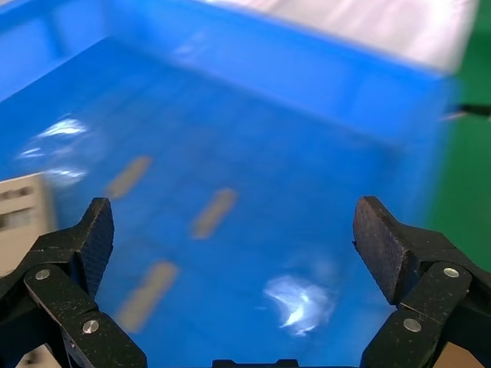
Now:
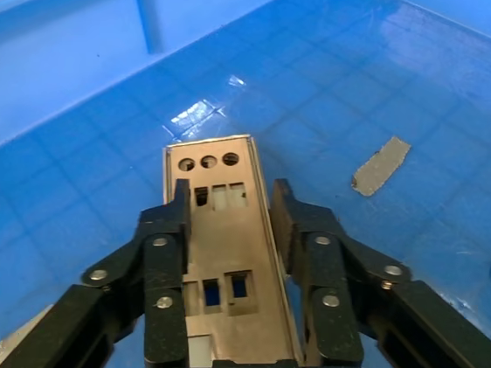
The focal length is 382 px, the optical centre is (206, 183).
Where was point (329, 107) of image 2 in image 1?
[101, 141]
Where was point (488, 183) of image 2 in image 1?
[206, 175]
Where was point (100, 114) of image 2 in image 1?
out of view
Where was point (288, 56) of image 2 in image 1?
[72, 107]
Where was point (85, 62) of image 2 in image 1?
out of view
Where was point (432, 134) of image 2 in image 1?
[172, 148]
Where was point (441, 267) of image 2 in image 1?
[169, 236]
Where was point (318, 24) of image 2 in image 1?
[97, 79]
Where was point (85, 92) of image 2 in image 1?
out of view
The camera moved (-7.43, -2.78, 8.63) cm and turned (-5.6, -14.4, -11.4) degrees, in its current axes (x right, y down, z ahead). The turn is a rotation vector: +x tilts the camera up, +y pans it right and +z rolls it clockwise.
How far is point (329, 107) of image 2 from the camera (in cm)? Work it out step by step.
Same point in image 1: (101, 141)
Lens distortion: small
Without the rotation = (101, 141) rotated by (5.6, 14.4, 11.4) degrees = (212, 94)
Shift in x = 212 - 329 = -117 px
Pixels from centre = 212 - 206 = 6 px
Depth = (focal length * move right - pixels from centre * move ahead) / shift = (382 * (-7.43) - 6 * 8.63) / (-117) = (-2838.26 - 51.78) / (-117) = -2890.04 / (-117) = 24.7 cm
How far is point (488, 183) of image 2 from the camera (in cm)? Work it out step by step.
Same point in image 1: (206, 175)
Lens distortion: small
Without the rotation = (206, 175) rotated by (5.6, 14.4, 11.4) degrees = (309, 147)
Shift in x = 309 - 488 = -179 px
Pixels from centre = 309 - 206 = 103 px
Depth = (focal length * move right - pixels from centre * move ahead) / shift = (382 * (-7.43) - 103 * 8.63) / (-179) = (-2838.26 - 888.89) / (-179) = -3727.15 / (-179) = 20.8 cm
